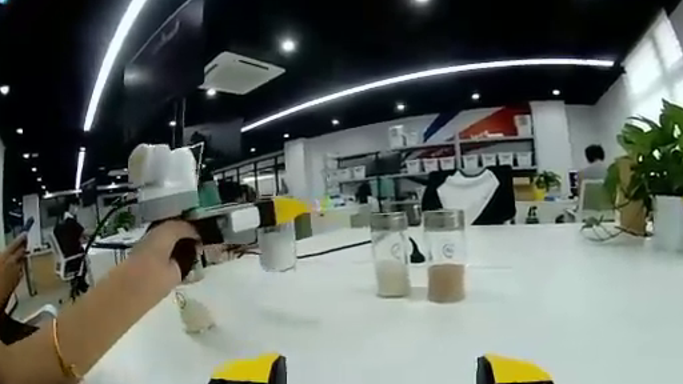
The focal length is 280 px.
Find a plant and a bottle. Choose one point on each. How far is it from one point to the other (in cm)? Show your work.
Plant: at (548, 180), depth ~ 267.6 cm
Bottle: at (444, 226), depth ~ 35.2 cm
Gap in the image plane ~ 185.3 cm
Depth gap = 267.6 - 35.2 = 232.4 cm
Total distance = sqrt(gap in the image plane**2 + depth gap**2) = sqrt(185.3**2 + 232.4**2) = 297.2 cm
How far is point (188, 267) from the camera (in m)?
0.233
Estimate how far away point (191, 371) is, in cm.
20.9
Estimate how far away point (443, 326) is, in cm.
30.2
